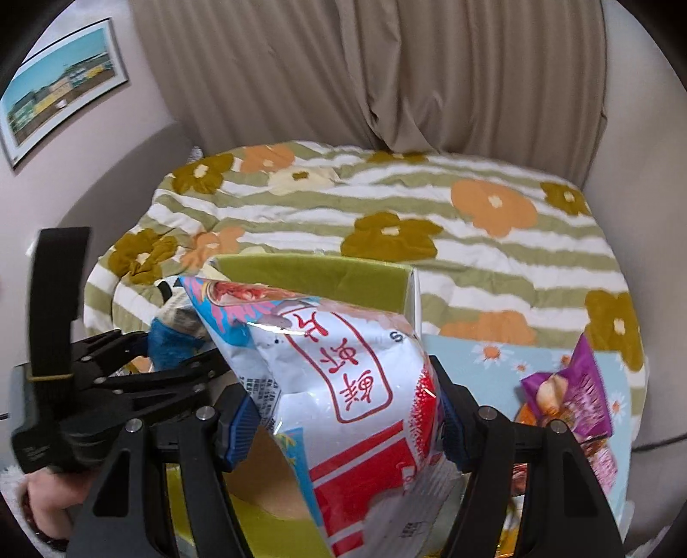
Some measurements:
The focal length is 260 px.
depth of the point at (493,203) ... 66.2 centimeters
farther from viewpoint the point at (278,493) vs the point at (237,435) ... the point at (278,493)
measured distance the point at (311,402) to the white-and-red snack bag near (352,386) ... 1.3 centimeters
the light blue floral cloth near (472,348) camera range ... 30.5 centimeters
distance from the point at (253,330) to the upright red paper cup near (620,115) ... no upright red paper cup in this image
